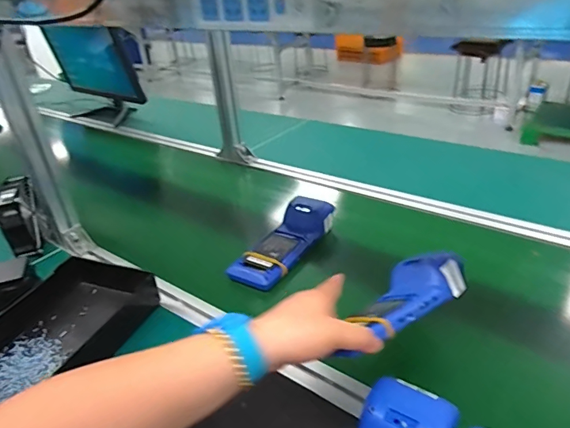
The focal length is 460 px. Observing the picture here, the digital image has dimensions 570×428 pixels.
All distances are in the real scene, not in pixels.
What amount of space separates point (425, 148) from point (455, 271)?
0.64 metres

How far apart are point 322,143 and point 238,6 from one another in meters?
0.69

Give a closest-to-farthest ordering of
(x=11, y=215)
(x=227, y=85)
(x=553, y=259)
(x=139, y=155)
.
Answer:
(x=553, y=259), (x=11, y=215), (x=227, y=85), (x=139, y=155)

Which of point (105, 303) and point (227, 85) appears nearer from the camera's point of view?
point (105, 303)

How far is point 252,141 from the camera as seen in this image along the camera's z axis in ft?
3.99

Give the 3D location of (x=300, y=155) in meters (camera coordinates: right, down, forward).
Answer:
(0.043, -0.157, 1.223)

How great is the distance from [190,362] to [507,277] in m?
0.54

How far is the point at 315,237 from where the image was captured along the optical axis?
0.78 m

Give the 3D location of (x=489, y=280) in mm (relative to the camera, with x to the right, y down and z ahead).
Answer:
(325, 106, 720)

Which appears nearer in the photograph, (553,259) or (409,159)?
(553,259)

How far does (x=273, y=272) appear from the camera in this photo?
27.69 inches

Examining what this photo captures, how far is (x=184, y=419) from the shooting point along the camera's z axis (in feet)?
1.24

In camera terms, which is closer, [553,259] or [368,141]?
[553,259]

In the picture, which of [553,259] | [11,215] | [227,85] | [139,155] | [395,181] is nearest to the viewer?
[553,259]

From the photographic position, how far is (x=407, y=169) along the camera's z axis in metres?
1.15

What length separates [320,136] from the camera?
126.9 cm

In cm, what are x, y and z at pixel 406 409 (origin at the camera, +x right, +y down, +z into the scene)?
(11.2, 18.0, 41.7)

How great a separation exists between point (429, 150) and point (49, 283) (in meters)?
0.87

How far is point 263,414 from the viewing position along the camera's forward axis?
486 millimetres

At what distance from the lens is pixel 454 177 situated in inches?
42.59

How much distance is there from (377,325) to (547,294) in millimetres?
348

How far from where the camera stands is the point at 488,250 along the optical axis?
74.0 centimetres

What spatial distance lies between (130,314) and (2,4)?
0.51m
